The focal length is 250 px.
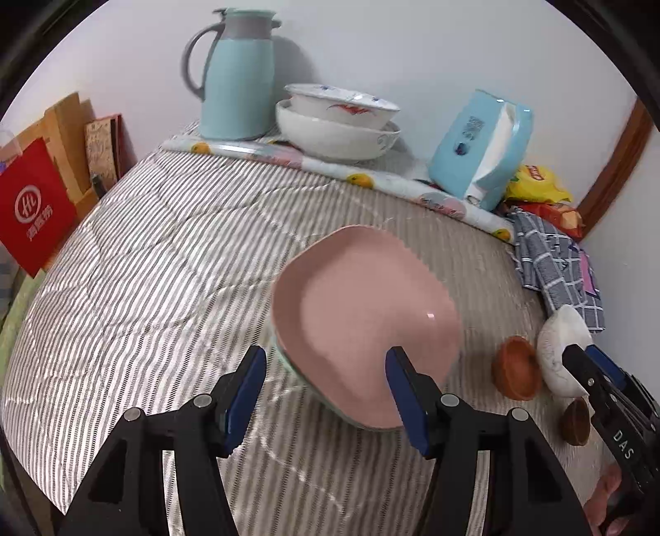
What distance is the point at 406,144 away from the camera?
440mm

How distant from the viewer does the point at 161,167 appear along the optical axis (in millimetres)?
295

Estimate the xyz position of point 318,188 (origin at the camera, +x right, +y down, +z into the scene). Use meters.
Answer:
(-0.010, -0.129, 0.315)

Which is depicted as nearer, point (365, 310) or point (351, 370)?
point (351, 370)

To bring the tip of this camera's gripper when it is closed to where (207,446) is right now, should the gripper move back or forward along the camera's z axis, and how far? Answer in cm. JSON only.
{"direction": "back", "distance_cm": 7.5}

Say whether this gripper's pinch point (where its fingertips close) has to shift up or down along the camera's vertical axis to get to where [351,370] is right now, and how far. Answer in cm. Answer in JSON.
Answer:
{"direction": "down", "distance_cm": 2.6}

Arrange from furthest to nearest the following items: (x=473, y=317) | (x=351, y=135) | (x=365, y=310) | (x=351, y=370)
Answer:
1. (x=351, y=135)
2. (x=473, y=317)
3. (x=365, y=310)
4. (x=351, y=370)

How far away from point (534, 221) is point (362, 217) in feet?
0.962

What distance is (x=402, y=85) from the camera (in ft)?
1.126

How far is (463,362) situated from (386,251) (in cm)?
13.3

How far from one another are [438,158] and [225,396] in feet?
1.448

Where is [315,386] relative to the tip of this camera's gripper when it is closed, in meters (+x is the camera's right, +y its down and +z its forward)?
(-0.006, 0.023, 0.010)

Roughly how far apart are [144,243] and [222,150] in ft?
0.603

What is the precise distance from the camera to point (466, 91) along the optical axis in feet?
1.040

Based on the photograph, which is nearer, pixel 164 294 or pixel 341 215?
pixel 164 294

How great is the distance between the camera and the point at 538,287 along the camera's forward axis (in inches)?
11.25

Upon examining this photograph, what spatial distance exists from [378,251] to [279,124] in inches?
9.69

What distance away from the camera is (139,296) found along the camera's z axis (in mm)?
189

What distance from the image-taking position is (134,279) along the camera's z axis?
19.6 centimetres

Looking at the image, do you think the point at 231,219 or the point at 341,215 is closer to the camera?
the point at 231,219

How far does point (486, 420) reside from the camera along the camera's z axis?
0.065 metres

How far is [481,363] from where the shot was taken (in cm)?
21.7

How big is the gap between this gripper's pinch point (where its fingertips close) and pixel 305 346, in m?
0.044

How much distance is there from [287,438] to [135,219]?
0.289m

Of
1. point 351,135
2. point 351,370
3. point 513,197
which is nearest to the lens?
point 351,370

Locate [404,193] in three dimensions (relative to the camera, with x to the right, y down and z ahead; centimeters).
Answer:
(10.9, -12.9, 32.4)

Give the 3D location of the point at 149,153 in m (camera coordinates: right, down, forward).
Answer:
(-0.303, -0.229, 0.313)
